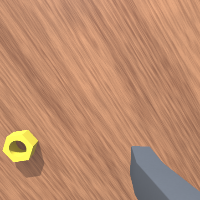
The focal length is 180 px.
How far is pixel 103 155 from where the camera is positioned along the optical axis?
13.9 cm

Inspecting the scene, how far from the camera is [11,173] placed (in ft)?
0.471

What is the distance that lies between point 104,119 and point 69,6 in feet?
0.264

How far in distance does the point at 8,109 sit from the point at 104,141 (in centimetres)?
7.4

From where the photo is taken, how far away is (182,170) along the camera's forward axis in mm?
139

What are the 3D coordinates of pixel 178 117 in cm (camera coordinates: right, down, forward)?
(5.7, 1.3, 13.2)

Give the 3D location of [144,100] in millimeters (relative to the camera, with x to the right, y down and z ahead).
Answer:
(32, 0, 130)

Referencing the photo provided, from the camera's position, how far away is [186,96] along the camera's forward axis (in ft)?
0.422

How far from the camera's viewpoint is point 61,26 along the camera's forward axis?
12.2 centimetres

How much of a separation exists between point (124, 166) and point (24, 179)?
0.258 ft

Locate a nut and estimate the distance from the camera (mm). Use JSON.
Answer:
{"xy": [15, 150], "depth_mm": 135}

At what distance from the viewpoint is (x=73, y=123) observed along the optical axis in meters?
0.135

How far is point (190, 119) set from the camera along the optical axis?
132mm

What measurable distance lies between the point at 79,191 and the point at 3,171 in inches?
2.43

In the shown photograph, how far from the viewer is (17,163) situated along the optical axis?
0.465 feet
